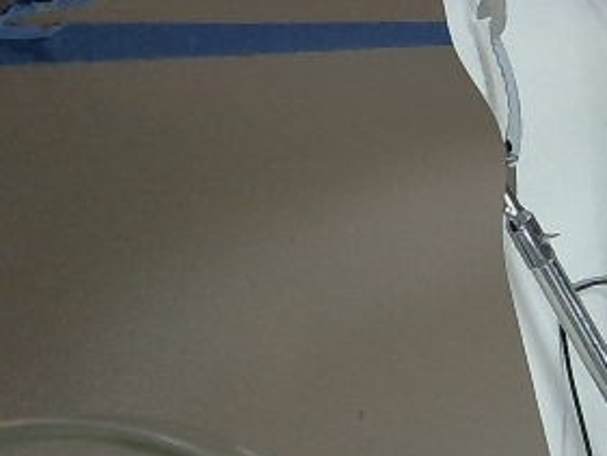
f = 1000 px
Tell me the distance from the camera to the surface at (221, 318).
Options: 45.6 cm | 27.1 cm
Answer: 27.1 cm
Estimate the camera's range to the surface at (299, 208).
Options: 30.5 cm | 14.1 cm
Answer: 30.5 cm
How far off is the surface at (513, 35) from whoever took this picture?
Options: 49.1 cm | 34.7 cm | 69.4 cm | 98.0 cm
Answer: 69.4 cm
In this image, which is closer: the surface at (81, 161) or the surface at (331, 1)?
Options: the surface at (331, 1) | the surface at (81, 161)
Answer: the surface at (81, 161)
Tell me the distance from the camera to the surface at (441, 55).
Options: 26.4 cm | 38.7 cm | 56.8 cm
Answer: 38.7 cm
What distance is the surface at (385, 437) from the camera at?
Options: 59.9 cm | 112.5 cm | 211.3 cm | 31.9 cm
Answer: 31.9 cm
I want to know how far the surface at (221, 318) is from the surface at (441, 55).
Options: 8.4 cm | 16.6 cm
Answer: 16.6 cm
